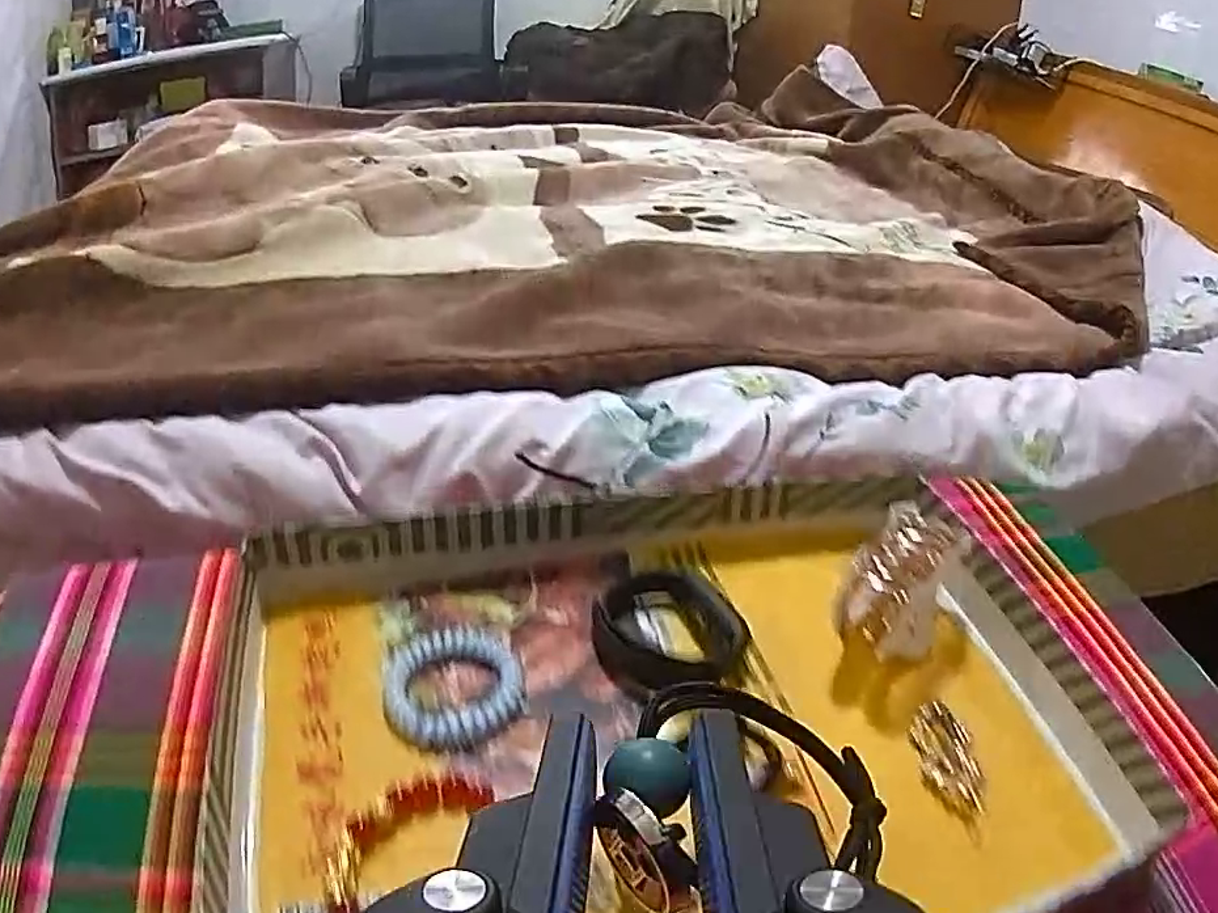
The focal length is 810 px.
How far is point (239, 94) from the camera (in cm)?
192.0
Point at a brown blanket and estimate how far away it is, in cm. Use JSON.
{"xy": [266, 256], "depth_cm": 74.9}
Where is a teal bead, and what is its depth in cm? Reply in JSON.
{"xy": [652, 769], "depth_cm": 11.3}
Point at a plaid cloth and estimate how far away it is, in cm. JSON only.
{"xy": [55, 841], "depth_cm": 21.7}
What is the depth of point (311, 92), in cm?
218.1
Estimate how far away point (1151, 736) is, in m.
0.31
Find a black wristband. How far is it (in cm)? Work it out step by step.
Pixel: (630, 658)
Opposite edges: (592, 640), (741, 617)
Size in the image = √((741 − 592)² + (640 − 617)²) = 151 px
True size ≈ 6.0 cm
Depth = focal length × true size ÷ size in the image = 810 × 6.0 ÷ 151 = 32.2 cm
